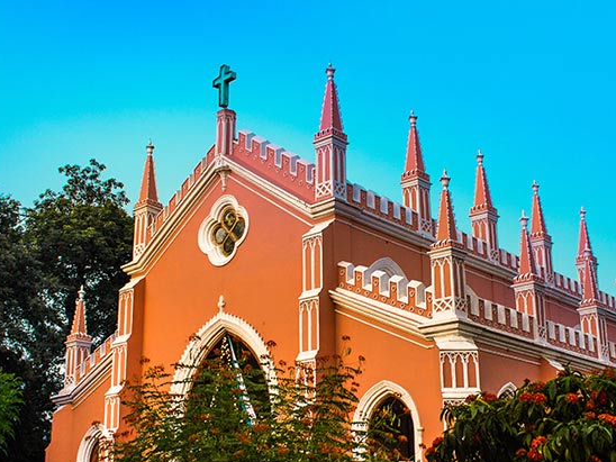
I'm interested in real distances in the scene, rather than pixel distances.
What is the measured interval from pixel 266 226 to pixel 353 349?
14.8ft

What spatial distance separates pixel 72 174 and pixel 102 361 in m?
15.4

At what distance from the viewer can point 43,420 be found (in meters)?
31.2

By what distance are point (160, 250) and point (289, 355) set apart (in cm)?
628

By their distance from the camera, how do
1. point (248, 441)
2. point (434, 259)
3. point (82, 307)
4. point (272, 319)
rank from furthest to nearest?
point (82, 307) → point (272, 319) → point (434, 259) → point (248, 441)

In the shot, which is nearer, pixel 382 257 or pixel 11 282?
pixel 382 257

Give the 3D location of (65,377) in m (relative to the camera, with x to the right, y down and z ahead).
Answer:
(-6.87, 4.18, 26.64)

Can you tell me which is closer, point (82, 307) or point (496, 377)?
point (496, 377)

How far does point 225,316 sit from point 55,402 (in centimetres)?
683

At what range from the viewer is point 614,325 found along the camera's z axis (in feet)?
94.4

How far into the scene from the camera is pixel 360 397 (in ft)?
61.8

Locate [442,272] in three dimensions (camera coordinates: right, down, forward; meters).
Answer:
(2.67, 0.83, 18.05)

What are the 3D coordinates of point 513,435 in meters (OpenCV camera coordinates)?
(1.63, 1.62, 7.11)

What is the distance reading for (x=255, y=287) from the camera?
870 inches

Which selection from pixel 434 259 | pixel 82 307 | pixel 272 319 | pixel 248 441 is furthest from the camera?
pixel 82 307

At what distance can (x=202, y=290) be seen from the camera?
23.5m

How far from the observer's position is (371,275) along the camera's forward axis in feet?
64.5

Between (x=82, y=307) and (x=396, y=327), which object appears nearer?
(x=396, y=327)

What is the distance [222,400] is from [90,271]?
26121 mm

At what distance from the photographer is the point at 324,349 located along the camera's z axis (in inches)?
768

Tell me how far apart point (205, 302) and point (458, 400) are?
8.66m

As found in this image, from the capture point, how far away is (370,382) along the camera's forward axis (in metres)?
18.7

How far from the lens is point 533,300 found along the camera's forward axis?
20215 mm
